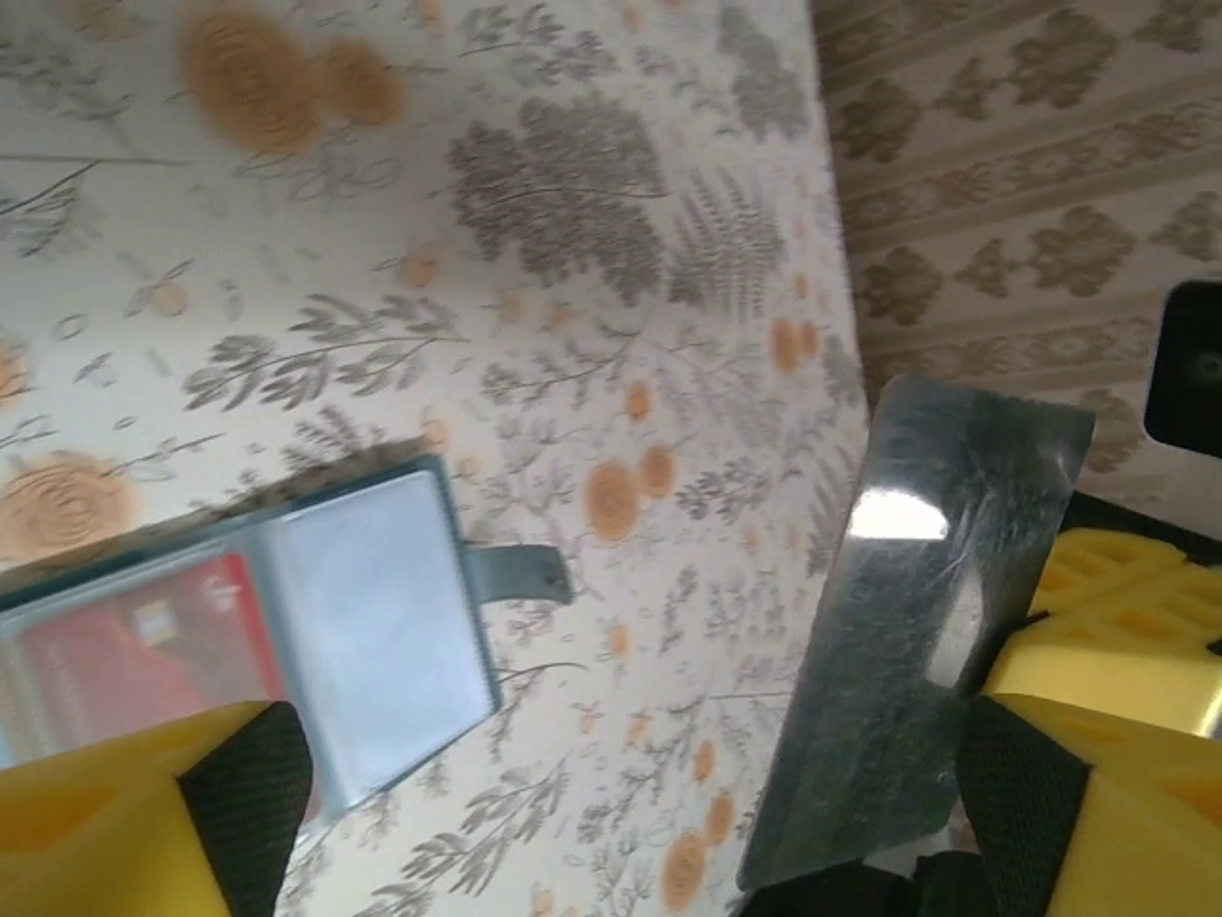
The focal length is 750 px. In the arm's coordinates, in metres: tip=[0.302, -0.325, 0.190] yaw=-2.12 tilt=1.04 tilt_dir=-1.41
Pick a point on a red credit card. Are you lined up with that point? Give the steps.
Red credit card: at (172, 648)
Spot straight below the gripper: (141, 651)
Error right in the picture ≈ 0.007 m
Error up in the picture ≈ 0.000 m
Picture right, in the arm's axes = (cos(yaw), sin(yaw)) = (cos(-2.12), sin(-2.12)) = (-0.522, -0.853)
Picture up, in the arm's axes = (-sin(yaw), cos(yaw)) = (0.853, -0.522)
Move = error right · picture right + error up · picture up = 0.007 · (-0.522, -0.853) + 0.000 · (0.853, -0.522) = (-0.004, -0.006) m
New position = tip + move = (0.302, -0.325) + (-0.004, -0.006) = (0.298, -0.331) m
Length of the move = √((-0.004)² + (-0.006)²) = 0.007 m
Lined up (within 0.02 m)? 0.007 < 0.02, so yes
